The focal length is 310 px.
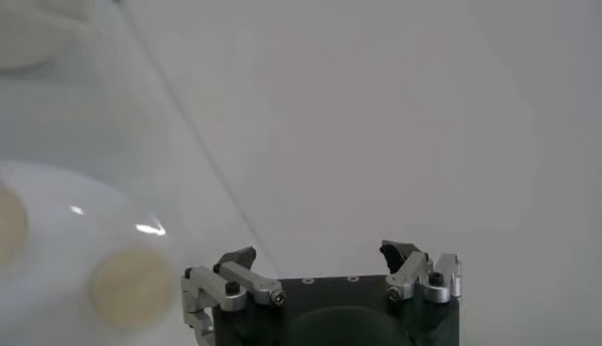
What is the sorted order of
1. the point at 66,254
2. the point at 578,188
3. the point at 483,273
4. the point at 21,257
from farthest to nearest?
the point at 483,273 → the point at 578,188 → the point at 66,254 → the point at 21,257

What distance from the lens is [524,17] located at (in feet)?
1.348

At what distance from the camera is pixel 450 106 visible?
18.14 inches

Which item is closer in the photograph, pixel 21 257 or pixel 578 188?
pixel 21 257

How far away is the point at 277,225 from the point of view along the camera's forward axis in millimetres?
592

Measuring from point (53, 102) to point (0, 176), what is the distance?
0.162 m

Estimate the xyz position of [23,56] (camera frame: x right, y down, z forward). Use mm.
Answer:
(-298, -127, 330)

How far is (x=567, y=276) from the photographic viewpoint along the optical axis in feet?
1.513

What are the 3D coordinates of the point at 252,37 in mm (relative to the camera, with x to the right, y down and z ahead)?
(-89, -239, 532)

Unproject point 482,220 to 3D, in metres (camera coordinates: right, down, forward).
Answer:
(0.275, 0.068, 0.480)

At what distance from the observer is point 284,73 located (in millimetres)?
528

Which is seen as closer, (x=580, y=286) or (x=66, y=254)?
(x=66, y=254)

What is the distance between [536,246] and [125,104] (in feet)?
2.252

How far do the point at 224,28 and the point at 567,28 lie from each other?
0.506m

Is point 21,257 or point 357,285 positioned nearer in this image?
point 357,285

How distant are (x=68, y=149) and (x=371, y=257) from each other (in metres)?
0.475

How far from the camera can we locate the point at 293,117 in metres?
0.538

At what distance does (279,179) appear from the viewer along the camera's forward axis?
57.1 centimetres

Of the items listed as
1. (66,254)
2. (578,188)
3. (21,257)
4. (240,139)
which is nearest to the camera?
(21,257)

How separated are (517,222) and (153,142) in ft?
1.935

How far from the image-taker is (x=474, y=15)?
42.7 cm

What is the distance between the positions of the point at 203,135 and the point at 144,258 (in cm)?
28.4

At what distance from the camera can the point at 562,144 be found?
1.399ft
